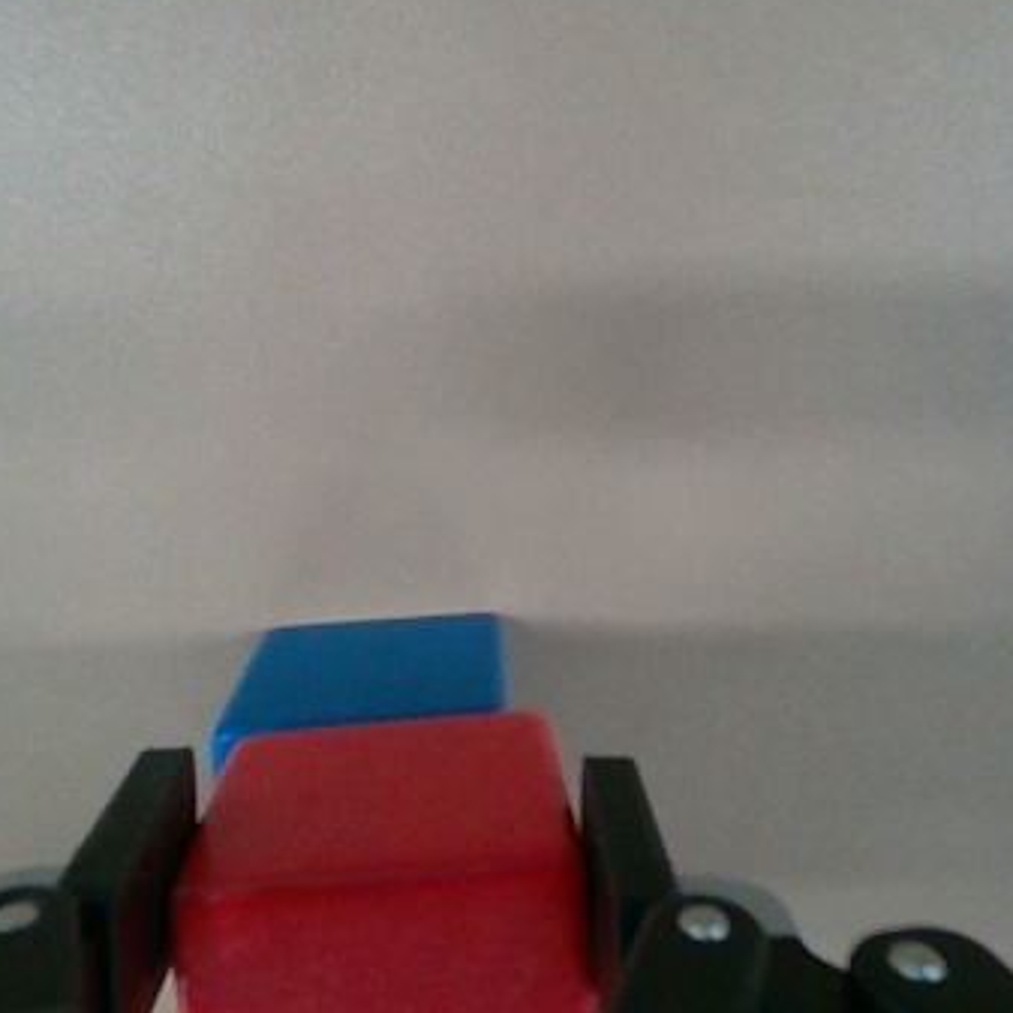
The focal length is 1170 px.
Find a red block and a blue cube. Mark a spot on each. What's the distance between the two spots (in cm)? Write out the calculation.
Red block: at (386, 915), depth ≈ 13.5 cm
Blue cube: at (359, 665), depth ≈ 21.4 cm
Offset across the image ≈ 1.5 cm
Depth offset = 21.4 - 13.5 = 7.9 cm
Total distance = √(offset across the image² + depth offset²) = √(1.5² + 7.9²) = 8.0 cm
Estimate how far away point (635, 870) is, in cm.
12.6
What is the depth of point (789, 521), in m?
0.23
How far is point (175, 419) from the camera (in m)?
0.23
